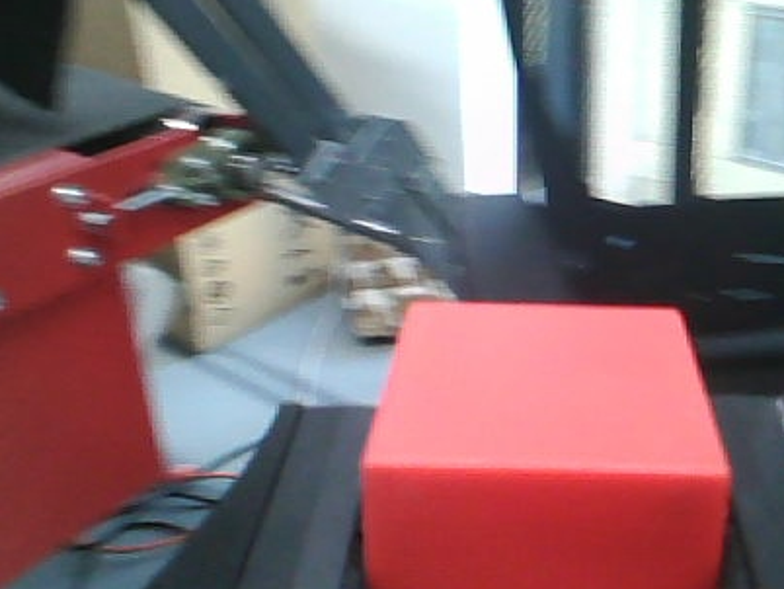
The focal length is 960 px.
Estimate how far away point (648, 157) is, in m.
1.05
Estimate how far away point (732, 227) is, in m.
1.08
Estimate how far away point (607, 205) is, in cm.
108.5
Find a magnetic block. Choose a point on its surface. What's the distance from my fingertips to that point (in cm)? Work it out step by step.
Where the fingertips would meet: pixel (530, 437), depth ≈ 12.0 cm
Magnetic block: pixel (543, 498), depth ≈ 8.2 cm
Ahead = object depth - fingertip depth = 8.2 - 12.0 = -3.8 cm
Right of the fingertips ≈ 0.1 cm
Down from the fingertips ≈ -0.4 cm
Straight-line distance = sqrt(ahead^2 + right^2 + down^2) = sqrt((-3.8)^2 + 0.1^2 + (-0.4)^2) = 3.8 cm
